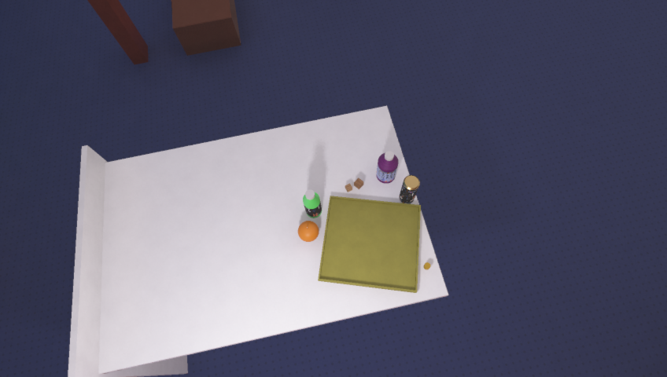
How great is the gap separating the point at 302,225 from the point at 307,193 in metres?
0.120

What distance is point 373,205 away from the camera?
4.570 ft

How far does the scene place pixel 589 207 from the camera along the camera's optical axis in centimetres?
211.1

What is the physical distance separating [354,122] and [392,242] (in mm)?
501

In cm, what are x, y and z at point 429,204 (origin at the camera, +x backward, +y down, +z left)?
(-215.6, 8.8, -52.1)

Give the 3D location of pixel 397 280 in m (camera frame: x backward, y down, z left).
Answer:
(-1.283, 0.300, -0.208)

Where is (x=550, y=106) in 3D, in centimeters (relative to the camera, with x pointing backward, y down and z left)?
(-237.9, -49.4, -130.8)

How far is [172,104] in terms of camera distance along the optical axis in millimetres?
2502

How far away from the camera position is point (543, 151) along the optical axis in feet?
7.405

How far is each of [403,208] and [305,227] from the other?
35.2cm

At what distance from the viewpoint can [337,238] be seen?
1.349 metres

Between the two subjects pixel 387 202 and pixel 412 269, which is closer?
pixel 412 269

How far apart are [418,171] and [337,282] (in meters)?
1.144

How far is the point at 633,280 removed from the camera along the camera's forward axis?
6.392ft

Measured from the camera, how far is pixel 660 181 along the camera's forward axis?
7.066 ft

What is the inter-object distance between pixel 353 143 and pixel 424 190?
0.831 m

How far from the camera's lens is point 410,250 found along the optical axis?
52.05 inches

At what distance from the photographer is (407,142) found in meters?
2.319

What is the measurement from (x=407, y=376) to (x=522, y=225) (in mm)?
980
